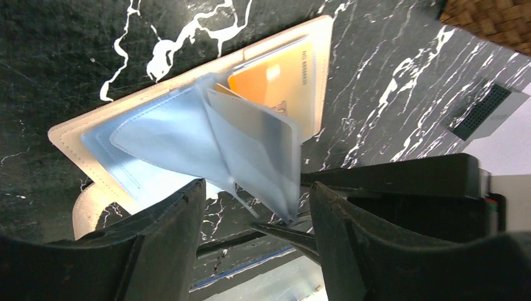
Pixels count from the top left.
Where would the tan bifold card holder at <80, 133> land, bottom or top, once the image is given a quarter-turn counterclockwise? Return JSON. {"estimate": "bottom"}
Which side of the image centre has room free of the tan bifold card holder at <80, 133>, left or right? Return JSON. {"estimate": "right"}
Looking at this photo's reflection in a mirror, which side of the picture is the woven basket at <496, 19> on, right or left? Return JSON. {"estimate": "left"}
